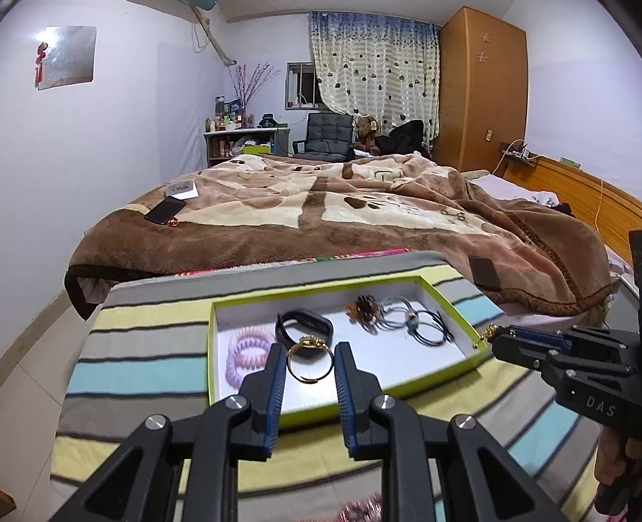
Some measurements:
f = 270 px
Query: Along the viewing direction, how far away is the point at [238, 216]? (in millimeters) Roughly is fine.
Result: Approx. 765 millimetres
Query: Of the point at [95, 331] and the point at [261, 182], is the latter farther from the camera? (yes/no)
Result: Yes
Query: Estimate the distance that separates the point at [165, 128] and the point at [261, 182]. (in millimeters) Roughly is fine.
Result: Approx. 1308 millimetres
Query: Next: the point at [421, 201] or the point at [364, 442], which is closer to the camera?
Result: The point at [364, 442]
